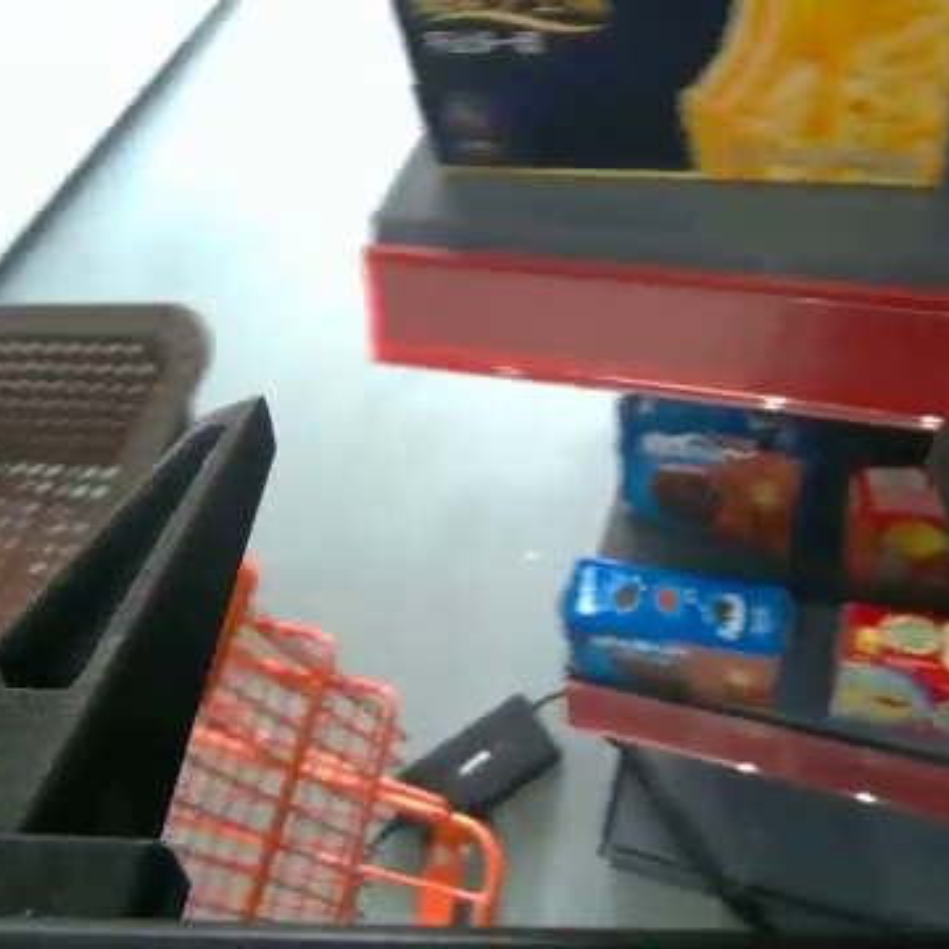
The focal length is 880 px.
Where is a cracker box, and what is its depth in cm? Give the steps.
Pixel: (676, 633)
Edge pixels: (566, 617), (779, 652)
Apparent span = √((779 − 566)² + (652 − 617)²) = 216 px
True span ≈ 12.9 cm
Depth = focal length × true span ÷ apparent span = 880 × 12.9 ÷ 216 = 52.6 cm
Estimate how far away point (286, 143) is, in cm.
174.1
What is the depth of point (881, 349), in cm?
23.1
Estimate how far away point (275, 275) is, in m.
1.548
